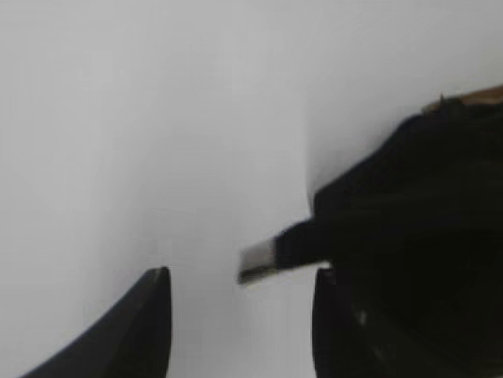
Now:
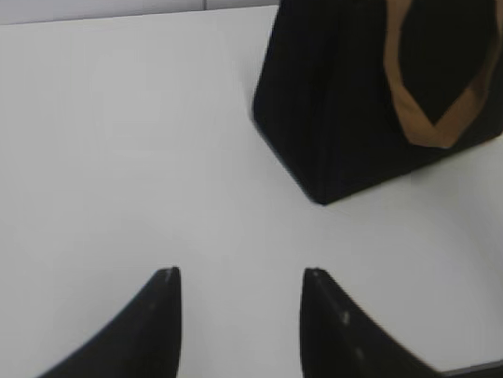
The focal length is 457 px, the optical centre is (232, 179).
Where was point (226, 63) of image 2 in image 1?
[298, 78]
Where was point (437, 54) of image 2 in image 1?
out of view
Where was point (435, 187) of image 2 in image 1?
out of view
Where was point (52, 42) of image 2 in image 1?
[50, 3]
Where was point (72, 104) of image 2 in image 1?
[68, 137]
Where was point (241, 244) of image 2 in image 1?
out of view
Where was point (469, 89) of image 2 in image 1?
out of view
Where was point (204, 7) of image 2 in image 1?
out of view
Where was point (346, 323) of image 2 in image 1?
on the gripper
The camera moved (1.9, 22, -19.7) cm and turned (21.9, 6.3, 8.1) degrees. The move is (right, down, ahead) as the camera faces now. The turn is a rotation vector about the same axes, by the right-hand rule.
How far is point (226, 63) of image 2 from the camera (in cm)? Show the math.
Match in image 1: (298, 78)
Lens distortion: small
Corrected for the turn = (298, 78) rotated by (-21.9, -6.3, -8.1) degrees = (244, 250)
Parallax in y = 250 - 63 = 187 px
Pixels from centre = 250 - 179 = 71 px
Depth = (focal length × move down - pixels from centre × move ahead) / parallax = (457 × 22 - 71 × (-19.7)) / 187 = (10054 - (-1398.7)) / 187 = 11452.7 / 187 = 61.2 cm
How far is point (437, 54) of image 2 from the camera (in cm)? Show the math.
Match in image 1: out of view, so can't triangulate
Depth by eye ≈ 38.0 cm
